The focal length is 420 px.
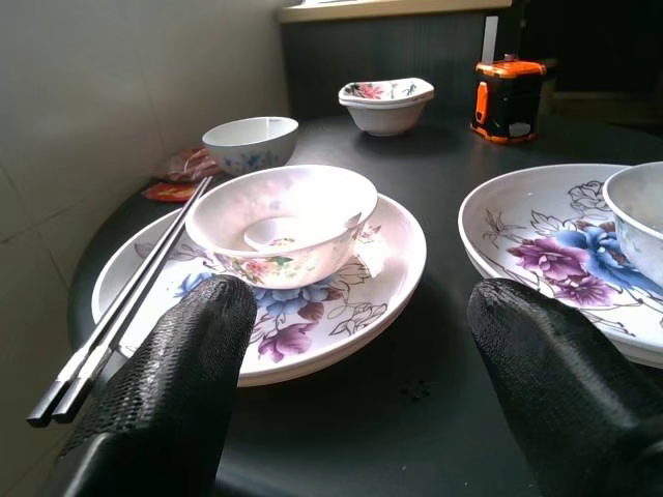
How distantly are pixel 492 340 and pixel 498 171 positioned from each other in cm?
41.0

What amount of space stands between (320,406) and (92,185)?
1.296 ft

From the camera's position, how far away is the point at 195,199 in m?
0.36

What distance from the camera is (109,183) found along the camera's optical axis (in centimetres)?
49.0

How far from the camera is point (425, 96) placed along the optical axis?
548 mm

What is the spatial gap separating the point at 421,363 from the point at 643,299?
5.67 inches

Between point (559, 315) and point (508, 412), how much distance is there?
0.03m

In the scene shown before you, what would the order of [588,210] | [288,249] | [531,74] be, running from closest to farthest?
[288,249] < [588,210] < [531,74]

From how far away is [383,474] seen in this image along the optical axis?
7.31 inches

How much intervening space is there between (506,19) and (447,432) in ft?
2.13

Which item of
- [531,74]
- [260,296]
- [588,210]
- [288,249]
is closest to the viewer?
[288,249]

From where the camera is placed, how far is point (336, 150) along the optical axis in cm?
56.8

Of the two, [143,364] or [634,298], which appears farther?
[634,298]

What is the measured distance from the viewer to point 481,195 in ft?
1.08

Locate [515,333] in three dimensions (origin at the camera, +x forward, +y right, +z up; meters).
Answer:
(0.082, 0.035, -0.017)

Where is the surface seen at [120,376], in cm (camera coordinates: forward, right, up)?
(6.6, -3.4, -2.0)

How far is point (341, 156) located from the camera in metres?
0.55

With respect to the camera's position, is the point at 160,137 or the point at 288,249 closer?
the point at 288,249

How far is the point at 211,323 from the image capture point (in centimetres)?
7.8

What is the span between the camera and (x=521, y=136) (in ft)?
1.74

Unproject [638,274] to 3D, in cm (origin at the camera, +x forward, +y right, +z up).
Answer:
(27.4, 19.7, -1.7)

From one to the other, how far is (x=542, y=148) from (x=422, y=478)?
448 millimetres

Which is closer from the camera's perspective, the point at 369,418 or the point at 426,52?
the point at 369,418
